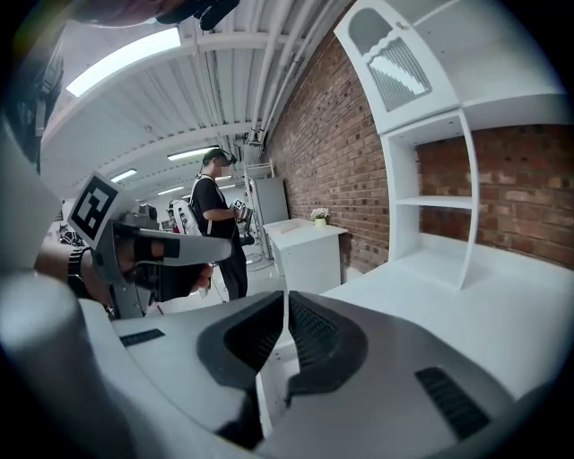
A string stretched from the spot at <210, 211> to the spot at <169, 279> would measure 80 cm.
The distance from the camera to the spot at <278, 154> is 245 cm.
Ranking the spot at <210, 211> and the spot at <169, 279> by depth, the farther comes out as the spot at <210, 211>.
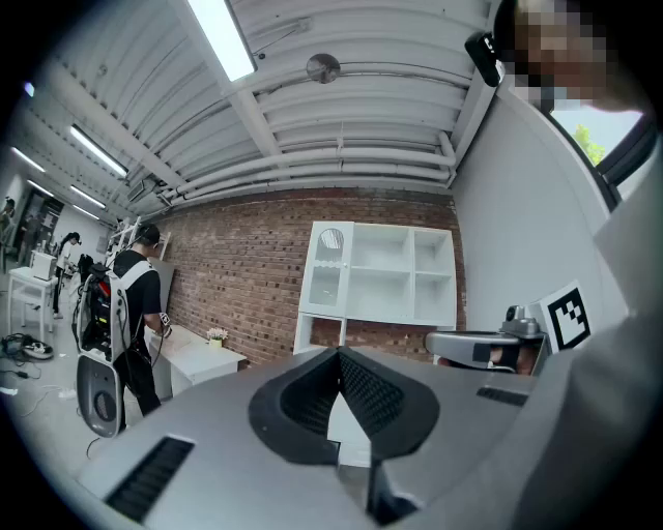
A string stretched from the spot at <374, 307> to the spot at <191, 302> would measure 207 cm.
The distance from the camera to the spot at <191, 302> is 148 cm.
Ranking the spot at <374, 307> and the spot at <425, 208> by depth, the farther comes out as the spot at <425, 208>.
